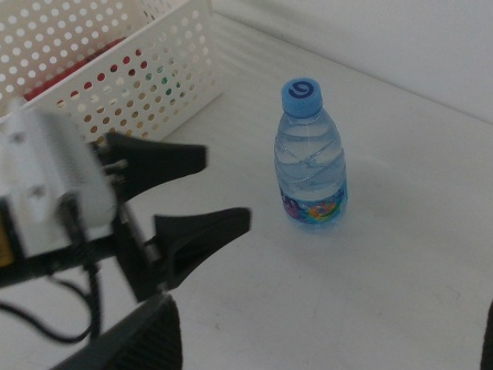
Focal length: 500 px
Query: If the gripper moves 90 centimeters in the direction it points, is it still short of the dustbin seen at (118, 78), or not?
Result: nope
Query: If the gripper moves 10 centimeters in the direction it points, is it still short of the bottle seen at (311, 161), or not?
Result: yep
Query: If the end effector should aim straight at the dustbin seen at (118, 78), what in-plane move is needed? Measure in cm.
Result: Move 19.2 centimeters left and 1.1 centimeters up to align with the dustbin seen at (118, 78).
